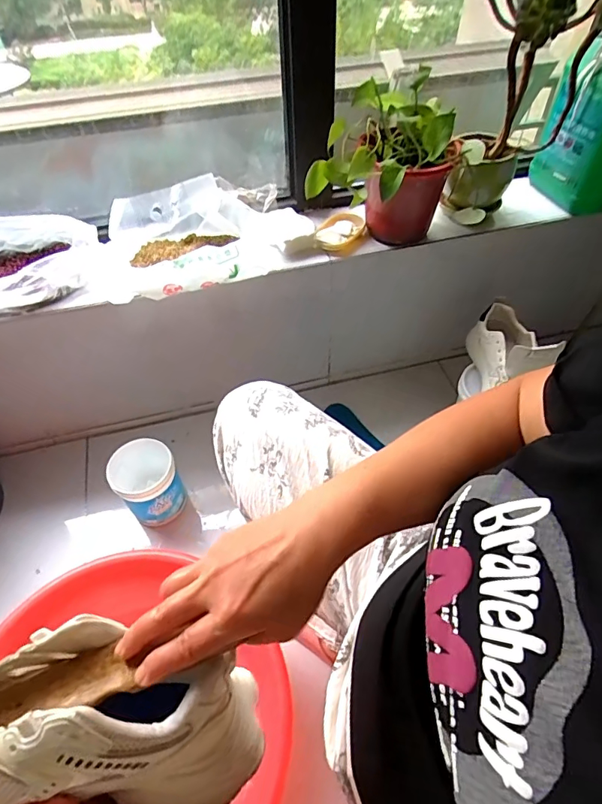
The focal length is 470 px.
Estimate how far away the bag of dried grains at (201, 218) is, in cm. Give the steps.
Endpoints: (107, 246), (272, 204)
Actual size ≈ 28.0 cm
Apparent size = √((272 - 107)² + (246 - 204)²) = 170 px
Depth = focal length × actual size / apparent size = 470 × 28.0 / 170 = 77.4 cm
